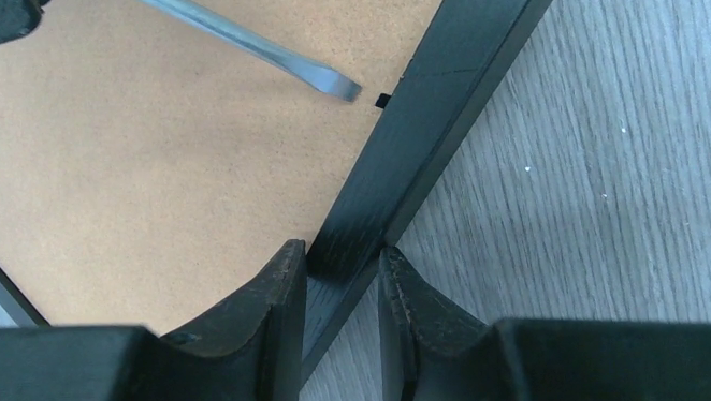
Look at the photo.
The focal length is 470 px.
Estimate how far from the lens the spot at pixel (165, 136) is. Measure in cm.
Looks like 17.8 centimeters.
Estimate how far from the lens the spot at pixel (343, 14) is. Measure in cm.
Looks like 13.7 centimeters.
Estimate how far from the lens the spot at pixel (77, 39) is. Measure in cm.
Looks like 18.9 centimeters.
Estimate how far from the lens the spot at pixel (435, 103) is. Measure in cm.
Looks like 12.4 centimeters.
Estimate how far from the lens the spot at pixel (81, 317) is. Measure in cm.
Looks like 23.9 centimeters.
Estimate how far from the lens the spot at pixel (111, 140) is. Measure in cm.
Looks like 19.4 centimeters.
